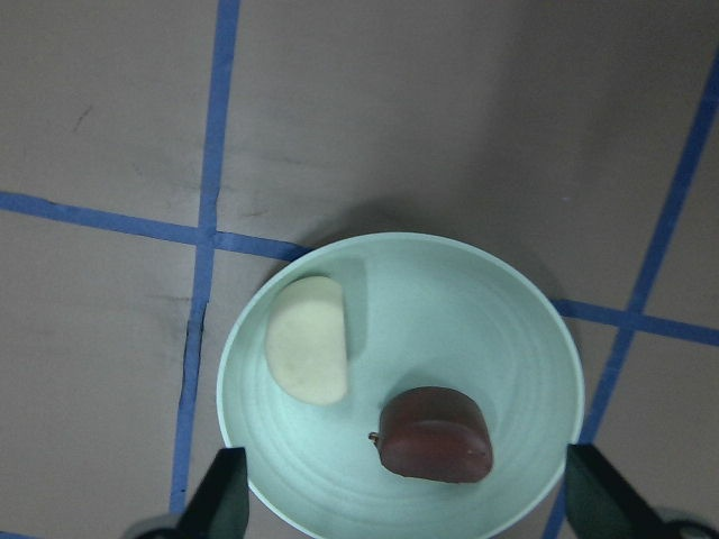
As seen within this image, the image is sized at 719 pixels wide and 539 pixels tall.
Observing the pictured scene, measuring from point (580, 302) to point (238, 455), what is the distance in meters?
0.22

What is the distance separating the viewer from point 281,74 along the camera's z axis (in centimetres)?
26.0

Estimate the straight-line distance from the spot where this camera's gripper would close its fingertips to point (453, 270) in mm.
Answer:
135

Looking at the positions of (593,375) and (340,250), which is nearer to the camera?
(340,250)

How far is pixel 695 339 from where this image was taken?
29.4cm

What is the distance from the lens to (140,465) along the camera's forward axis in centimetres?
33.0

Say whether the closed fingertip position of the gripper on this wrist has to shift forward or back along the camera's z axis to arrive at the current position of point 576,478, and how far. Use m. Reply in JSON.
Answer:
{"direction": "back", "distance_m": 0.023}

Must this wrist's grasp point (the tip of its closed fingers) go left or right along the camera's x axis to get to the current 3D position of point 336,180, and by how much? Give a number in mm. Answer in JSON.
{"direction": "left", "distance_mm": 27}

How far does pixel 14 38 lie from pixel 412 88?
201 millimetres

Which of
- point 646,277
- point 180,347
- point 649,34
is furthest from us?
point 180,347

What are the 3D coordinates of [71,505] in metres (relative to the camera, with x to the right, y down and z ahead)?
(-0.193, 0.157, 0.341)

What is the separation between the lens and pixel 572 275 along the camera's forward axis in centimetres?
28.5

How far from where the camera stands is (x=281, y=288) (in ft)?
0.90

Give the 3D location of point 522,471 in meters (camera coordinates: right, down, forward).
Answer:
(0.093, 0.120, 0.306)

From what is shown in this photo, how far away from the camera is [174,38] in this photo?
0.26 metres

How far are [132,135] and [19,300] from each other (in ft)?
0.40

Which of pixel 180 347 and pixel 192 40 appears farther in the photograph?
pixel 180 347

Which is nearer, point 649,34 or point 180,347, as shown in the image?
point 649,34

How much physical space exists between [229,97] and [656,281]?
24.8 cm

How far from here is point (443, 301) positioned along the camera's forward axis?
0.944 feet

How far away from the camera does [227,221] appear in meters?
0.28

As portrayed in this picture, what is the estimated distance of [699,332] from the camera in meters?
0.29

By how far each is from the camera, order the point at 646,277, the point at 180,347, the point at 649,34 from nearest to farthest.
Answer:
the point at 649,34 < the point at 646,277 < the point at 180,347

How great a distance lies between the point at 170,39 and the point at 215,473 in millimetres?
216

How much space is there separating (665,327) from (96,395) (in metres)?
0.34

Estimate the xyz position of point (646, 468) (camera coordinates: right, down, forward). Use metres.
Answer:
(0.174, 0.124, 0.320)

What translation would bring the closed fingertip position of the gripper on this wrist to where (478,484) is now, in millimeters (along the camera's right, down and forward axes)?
(57, 72, 153)
